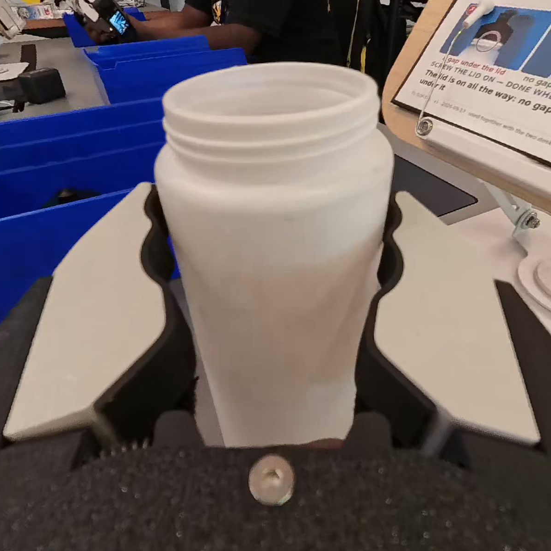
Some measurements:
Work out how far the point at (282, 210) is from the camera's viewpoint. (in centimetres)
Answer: around 9 cm
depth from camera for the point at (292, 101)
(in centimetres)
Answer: around 11 cm
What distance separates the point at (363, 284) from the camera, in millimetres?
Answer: around 116 mm
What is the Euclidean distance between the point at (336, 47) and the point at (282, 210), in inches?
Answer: around 52 in
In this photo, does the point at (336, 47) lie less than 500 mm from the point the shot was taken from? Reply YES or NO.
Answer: NO
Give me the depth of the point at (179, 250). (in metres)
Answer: around 0.11 m
